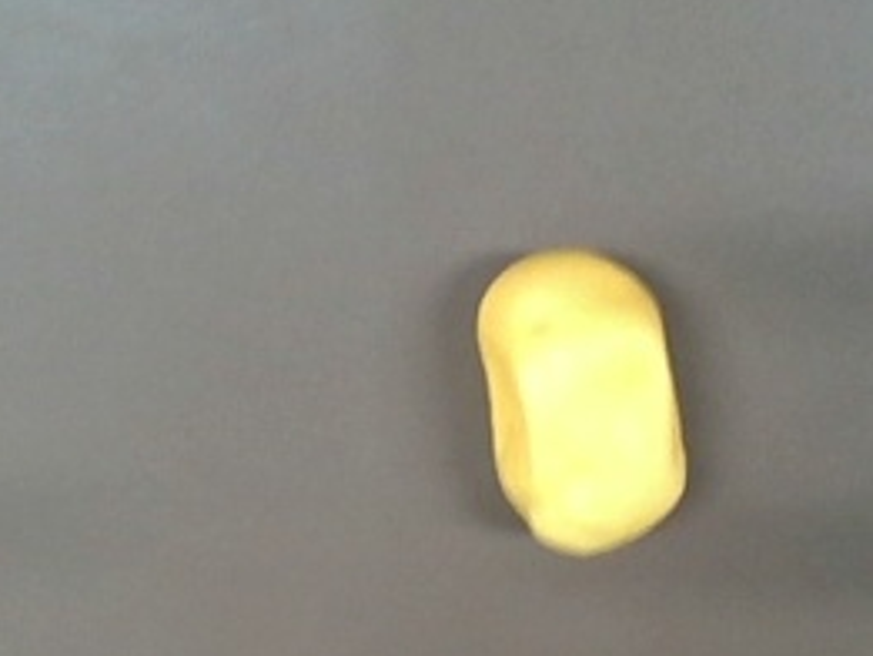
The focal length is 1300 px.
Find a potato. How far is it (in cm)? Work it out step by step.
Pixel: (583, 396)
Opposite edges: (558, 249), (605, 550)
Span in the image = sqrt((605 - 558)^2 + (550 - 249)^2) = 305 px
Real span: about 9.1 cm
Distance = focal length * real span / span in the image = 1300 * 9.1 / 305 = 38.8 cm
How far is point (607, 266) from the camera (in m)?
0.392
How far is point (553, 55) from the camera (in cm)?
39.8
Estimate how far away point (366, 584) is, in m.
0.447
